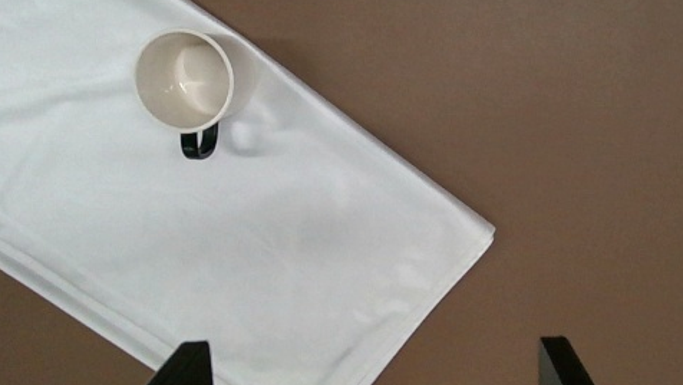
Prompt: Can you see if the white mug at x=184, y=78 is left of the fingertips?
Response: yes

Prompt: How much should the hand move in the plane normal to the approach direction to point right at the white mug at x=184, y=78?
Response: left 207 mm and up 80 mm

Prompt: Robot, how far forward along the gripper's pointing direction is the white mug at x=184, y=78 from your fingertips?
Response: 383 mm

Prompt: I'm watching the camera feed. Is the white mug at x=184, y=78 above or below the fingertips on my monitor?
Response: above

